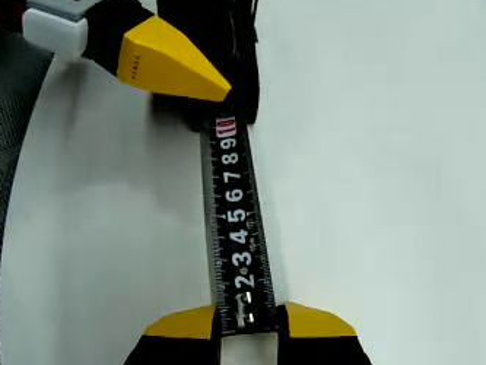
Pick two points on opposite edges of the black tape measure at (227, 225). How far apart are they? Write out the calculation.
Physical size ≈ 2.2 cm
Edges: (207, 228), (261, 220)
Apparent size = √((261 - 207)² + (228 - 220)²) = 55 px
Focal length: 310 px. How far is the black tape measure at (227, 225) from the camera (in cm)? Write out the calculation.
Distance from the camera = focal length · physical size / apparent size = 310 · 2.2 / 55 = 12.4 cm
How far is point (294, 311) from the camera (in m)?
0.10
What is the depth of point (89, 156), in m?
0.17
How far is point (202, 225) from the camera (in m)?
0.15
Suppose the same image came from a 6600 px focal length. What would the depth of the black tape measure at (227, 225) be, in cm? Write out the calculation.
Distance from the camera = focal length · physical size / apparent size = 6600 · 2.2 / 55 = 264.0 cm
